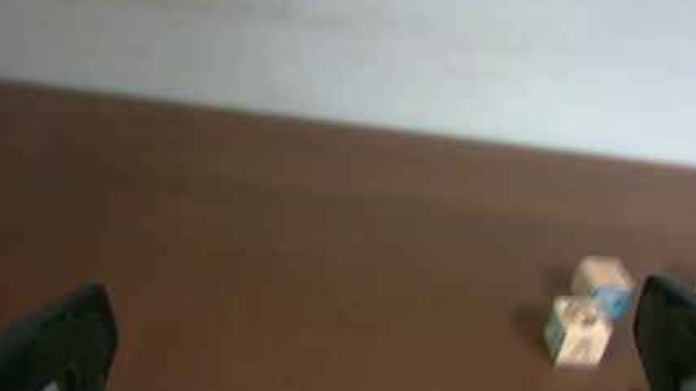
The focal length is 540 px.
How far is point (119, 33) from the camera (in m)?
0.627
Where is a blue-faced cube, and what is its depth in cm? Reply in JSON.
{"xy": [601, 281], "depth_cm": 39.2}
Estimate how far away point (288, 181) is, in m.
0.522
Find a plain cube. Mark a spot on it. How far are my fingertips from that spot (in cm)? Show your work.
Where the fingertips would meet: at (373, 308), depth ~ 9.5 cm
Plain cube: at (576, 329), depth ~ 34.8 cm
Forward = object depth - fingertip depth = 34.8 - 9.5 = 25.3 cm
Right of the fingertips ~ 13.1 cm
Down from the fingertips ~ 10.4 cm
Total distance = sqrt(forward**2 + right**2 + down**2) = sqrt(25.3**2 + 13.1**2 + 10.4**2) = 30.3 cm
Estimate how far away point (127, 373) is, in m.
0.314
